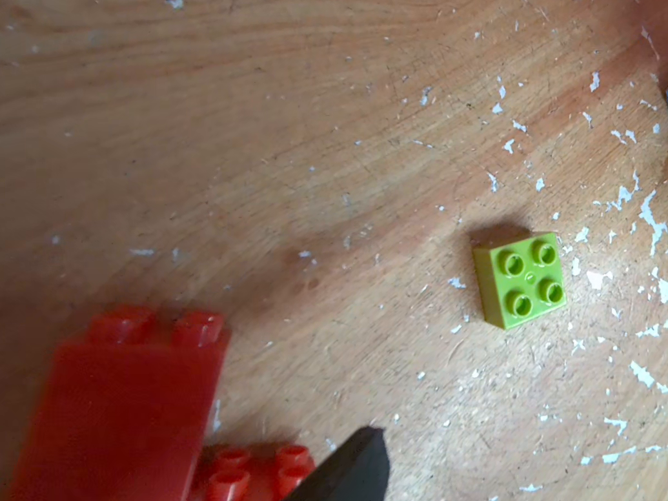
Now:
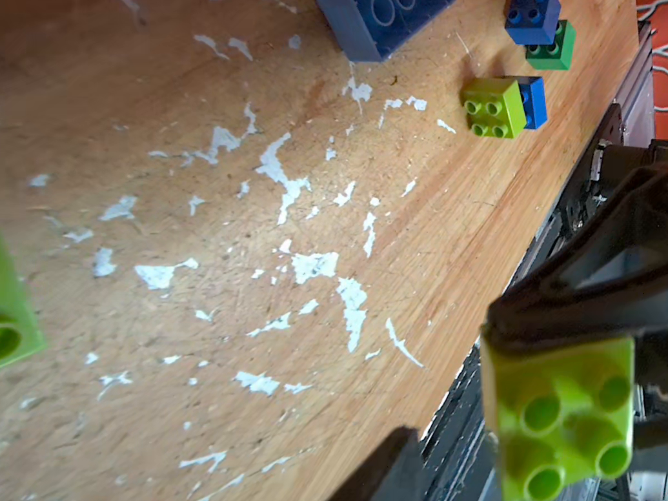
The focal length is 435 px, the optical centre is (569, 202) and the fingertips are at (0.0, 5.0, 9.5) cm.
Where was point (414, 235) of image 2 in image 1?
out of view
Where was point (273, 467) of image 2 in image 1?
[651, 451]
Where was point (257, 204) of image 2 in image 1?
[639, 239]
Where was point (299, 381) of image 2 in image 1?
[665, 384]
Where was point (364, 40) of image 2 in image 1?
out of view
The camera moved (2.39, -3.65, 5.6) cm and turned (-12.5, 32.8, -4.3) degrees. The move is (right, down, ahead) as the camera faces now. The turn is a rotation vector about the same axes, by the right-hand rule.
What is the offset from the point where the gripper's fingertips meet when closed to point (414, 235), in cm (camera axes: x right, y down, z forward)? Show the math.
In image 1: out of view, so can't triangulate
Depth by eye ≈ 25.4 cm
Right of the camera = (x - centre x) * depth / focal length = (414 - 569) * 25.4 / 435 = -9.1 cm
Down from the camera = (y - centre y) * depth / focal length = (235 - 202) * 25.4 / 435 = 1.9 cm
From the fingertips = (right, down, depth) - fingertips = (-9.1, 1.9, 25.4) - (0.0, 5.0, 9.5) = (-9.1, -3.1, 15.9) cm
Between the fingers? no
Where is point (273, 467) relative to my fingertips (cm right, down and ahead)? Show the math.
In image 1: (651, 451)
Lens distortion: small
Without the rotation = (651, 451) rotated by (12.5, -32.8, 4.3) degrees = (380, 344)
Parallax in y = 344 - 467 = -123 px
Pixels from centre = 344 - 202 = 142 px
Depth = (focal length * move down - pixels from centre * move ahead) / parallax = (435 * (-3.65) - 142 * 5.6) / (-123) = (-1587.75 - 795.2) / (-123) = -2382.95 / (-123) = 19.4 cm
Right of the camera ≈ -13.3 cm
Down from the camera ≈ 11.2 cm
From the fingertips = (right, down, depth) - fingertips = (-13.3, 11.2, 19.4) - (0.0, 5.0, 9.5) = (-13.3, 6.2, 9.9) cm
Between the fingers? no
